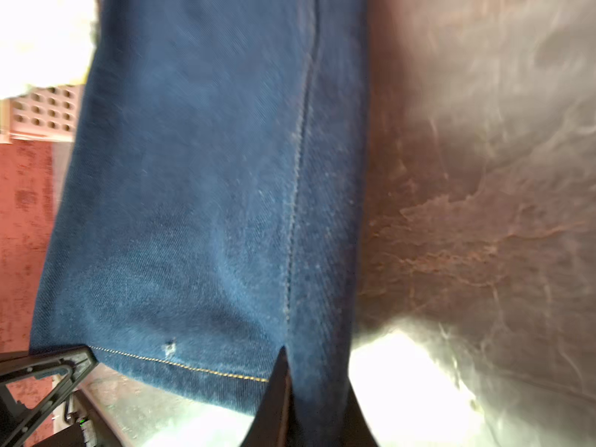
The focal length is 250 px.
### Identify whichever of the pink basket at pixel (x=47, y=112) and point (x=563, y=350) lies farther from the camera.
The pink basket at pixel (x=47, y=112).

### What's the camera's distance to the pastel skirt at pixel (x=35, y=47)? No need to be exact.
285 millimetres.

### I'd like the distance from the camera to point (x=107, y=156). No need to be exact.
177 millimetres.

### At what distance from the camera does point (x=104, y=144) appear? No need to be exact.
179 millimetres.

